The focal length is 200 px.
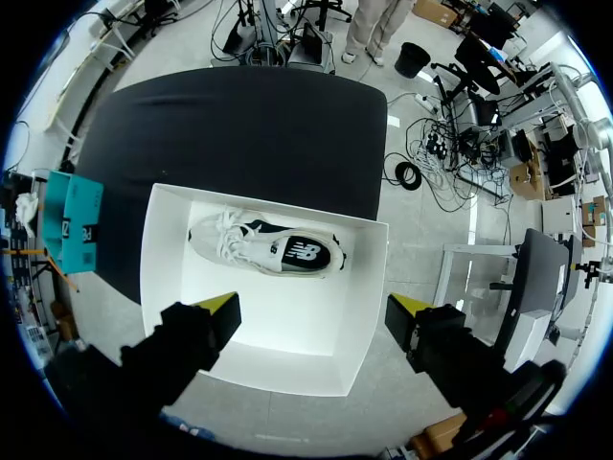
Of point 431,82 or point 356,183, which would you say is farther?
point 431,82

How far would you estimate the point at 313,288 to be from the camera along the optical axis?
15.53 inches

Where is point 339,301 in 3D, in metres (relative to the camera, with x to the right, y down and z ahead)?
(0.059, 0.157, 0.397)

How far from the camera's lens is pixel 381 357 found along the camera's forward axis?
3.622 feet

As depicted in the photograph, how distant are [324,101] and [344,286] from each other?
1.404 feet

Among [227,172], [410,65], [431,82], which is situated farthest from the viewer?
[431,82]

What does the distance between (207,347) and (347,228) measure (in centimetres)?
36.1

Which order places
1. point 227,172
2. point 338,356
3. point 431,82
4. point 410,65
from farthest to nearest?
1. point 431,82
2. point 410,65
3. point 227,172
4. point 338,356

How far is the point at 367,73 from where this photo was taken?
4.130ft

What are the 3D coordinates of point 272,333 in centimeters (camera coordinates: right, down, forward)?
(-8.2, 23.1, 38.2)

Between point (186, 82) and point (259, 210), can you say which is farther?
point (186, 82)

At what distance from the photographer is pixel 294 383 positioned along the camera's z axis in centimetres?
27.7

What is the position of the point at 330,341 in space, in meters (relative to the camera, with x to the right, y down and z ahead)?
(0.044, 0.254, 0.390)

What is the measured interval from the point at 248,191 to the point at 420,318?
15.37 inches

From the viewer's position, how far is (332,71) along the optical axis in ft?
3.62

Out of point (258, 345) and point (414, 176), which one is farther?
point (414, 176)

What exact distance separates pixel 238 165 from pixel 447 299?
1.55m

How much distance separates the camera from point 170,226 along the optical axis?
1.050 feet

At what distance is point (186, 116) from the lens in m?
0.40

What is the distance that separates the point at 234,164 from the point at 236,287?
262mm

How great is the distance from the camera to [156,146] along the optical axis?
0.39 m

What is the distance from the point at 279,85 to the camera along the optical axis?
1.374 ft

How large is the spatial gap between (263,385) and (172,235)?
326 millimetres
